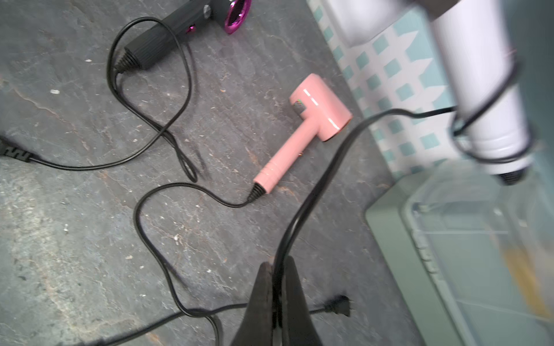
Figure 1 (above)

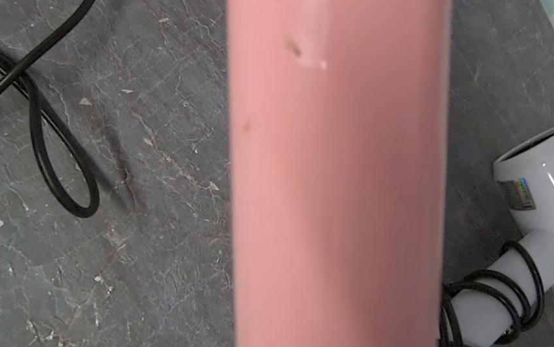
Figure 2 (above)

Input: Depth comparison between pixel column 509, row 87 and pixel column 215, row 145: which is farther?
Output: pixel column 509, row 87
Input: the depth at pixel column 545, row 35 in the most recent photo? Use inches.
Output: 15.8 in
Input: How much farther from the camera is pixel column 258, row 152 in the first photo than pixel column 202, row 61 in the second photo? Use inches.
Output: 2.1 in
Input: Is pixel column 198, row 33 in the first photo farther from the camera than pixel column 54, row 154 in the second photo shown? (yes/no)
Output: yes
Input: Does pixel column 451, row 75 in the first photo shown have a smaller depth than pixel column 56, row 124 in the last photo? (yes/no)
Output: yes
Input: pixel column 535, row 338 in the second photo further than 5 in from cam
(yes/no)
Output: yes
